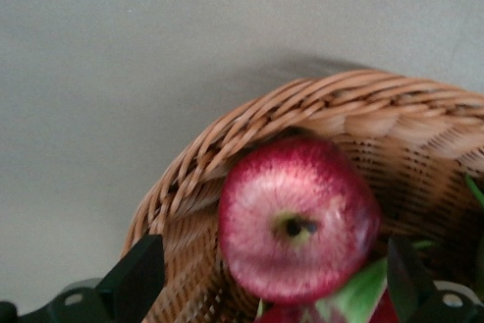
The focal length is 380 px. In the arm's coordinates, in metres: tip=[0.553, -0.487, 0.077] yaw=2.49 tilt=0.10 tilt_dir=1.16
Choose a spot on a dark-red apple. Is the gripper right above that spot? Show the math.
Dark-red apple: at (296, 219)
Where the gripper would land: (275, 258)
Error right in the image ~ 0.010 m
Error up in the image ~ 0.021 m
Image right, in the arm's axes = (cos(yaw), sin(yaw)) = (cos(2.49), sin(2.49)) = (-0.795, 0.606)
Image up, in the arm's axes = (-sin(yaw), cos(yaw)) = (-0.606, -0.795)
Move = error right * image right + error up * image up = 0.010 * (-0.795, 0.606) + 0.021 * (-0.606, -0.795) = (-0.021, -0.011) m
Target = tip + move = (0.553, -0.487) + (-0.021, -0.011) = (0.532, -0.498) m
Distance to move = sqrt((-0.021)**2 + (-0.011)**2) = 0.024 m
Lined up (within 0.02 m)? 0.024 >= 0.02, so no
